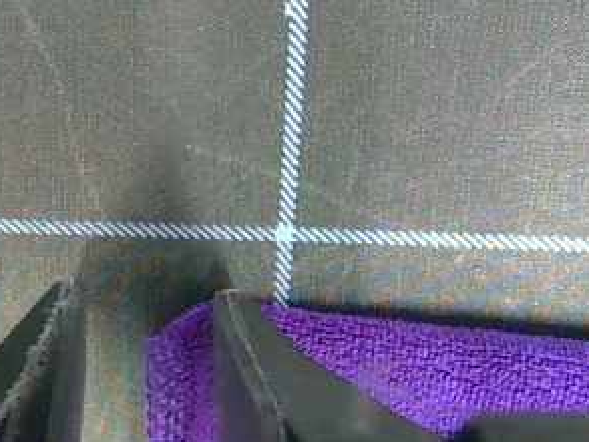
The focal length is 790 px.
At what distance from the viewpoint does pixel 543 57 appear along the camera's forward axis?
0.148m

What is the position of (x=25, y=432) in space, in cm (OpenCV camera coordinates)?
(-3.1, 2.5, 8.8)

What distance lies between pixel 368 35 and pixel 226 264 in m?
0.050

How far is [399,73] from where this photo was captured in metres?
0.146

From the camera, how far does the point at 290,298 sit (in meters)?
0.156

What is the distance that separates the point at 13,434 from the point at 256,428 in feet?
0.095

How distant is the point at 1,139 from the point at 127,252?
32 millimetres

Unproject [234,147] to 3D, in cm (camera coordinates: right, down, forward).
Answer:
(-1.1, -1.4, 14.7)

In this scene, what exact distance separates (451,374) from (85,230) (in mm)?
75

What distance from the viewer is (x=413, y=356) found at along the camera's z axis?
15.6 centimetres

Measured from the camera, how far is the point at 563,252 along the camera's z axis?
0.158 meters

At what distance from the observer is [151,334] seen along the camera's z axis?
155mm

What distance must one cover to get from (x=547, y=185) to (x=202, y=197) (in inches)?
2.51

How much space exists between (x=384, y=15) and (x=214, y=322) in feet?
0.207

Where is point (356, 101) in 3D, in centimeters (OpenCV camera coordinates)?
(1.1, -2.2, 14.7)

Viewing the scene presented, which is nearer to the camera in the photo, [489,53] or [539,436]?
[539,436]

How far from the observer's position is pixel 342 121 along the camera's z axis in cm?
14.8

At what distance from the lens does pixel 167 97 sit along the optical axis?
0.144m

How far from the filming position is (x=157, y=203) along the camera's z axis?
14.9 cm

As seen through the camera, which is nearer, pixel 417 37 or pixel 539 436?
pixel 539 436

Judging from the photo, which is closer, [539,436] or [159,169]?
[539,436]
